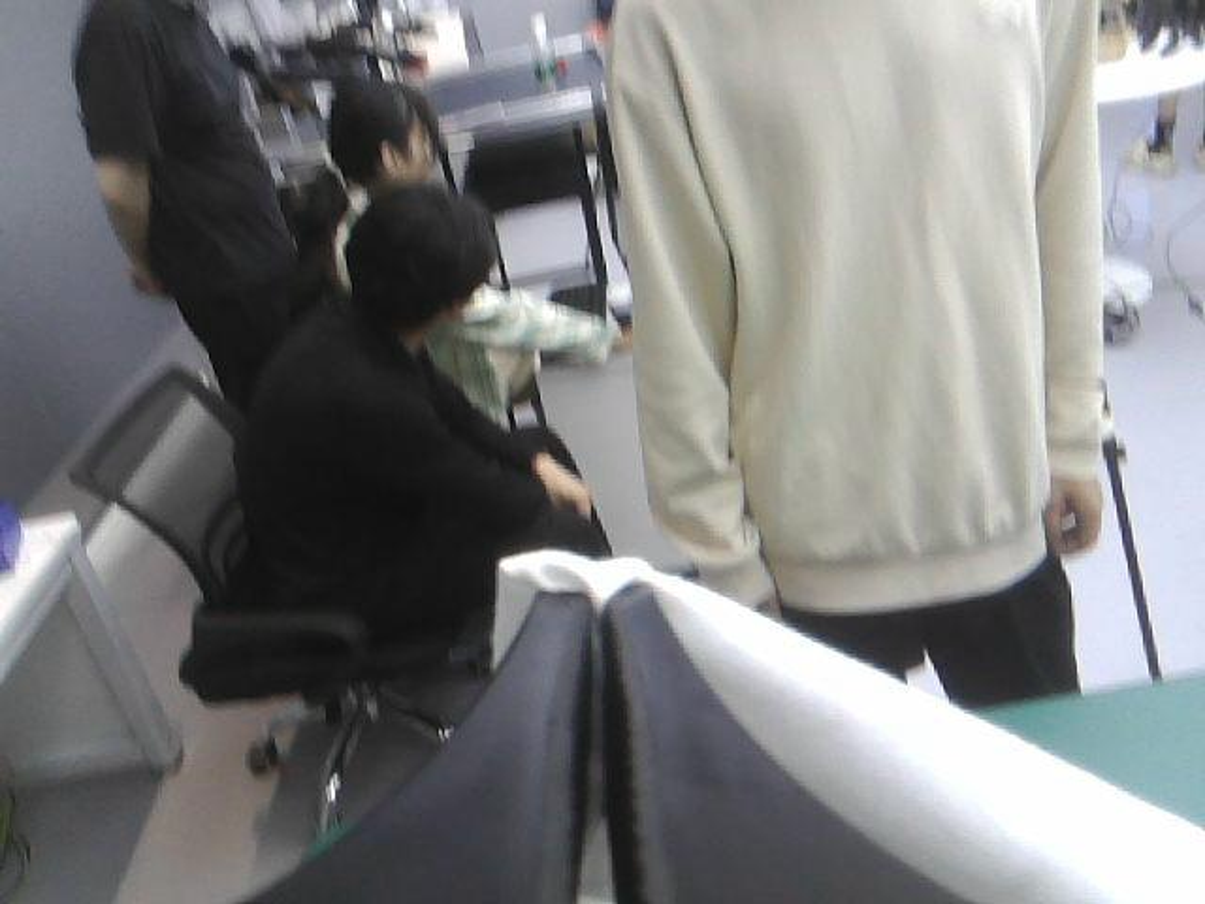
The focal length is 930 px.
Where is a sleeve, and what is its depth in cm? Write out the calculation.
Pixel: (680, 258)
Edge pixels: (632, 309), (735, 296)
Span in the image = √((735 − 632)² + (309 − 296)²) = 104 px
Real span ≈ 9.6 cm
Distance from the camera = focal length × real span / span in the image = 930 × 9.6 / 104 = 85.8 cm
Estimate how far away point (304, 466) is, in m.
1.40
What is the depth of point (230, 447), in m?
1.67
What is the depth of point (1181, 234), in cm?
300.1
